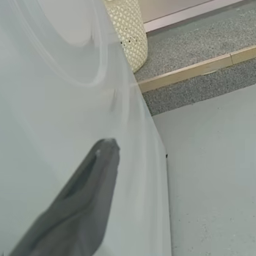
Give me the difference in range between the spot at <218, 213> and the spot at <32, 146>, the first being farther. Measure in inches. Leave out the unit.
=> 14.7
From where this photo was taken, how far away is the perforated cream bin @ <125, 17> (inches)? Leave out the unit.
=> 38.3
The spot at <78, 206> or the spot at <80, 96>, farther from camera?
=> spot at <80, 96>
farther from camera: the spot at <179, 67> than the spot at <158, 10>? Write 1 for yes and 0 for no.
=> 0
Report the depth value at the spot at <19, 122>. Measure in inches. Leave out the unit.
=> 12.3
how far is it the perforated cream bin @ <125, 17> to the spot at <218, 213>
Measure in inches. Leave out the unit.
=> 22.4
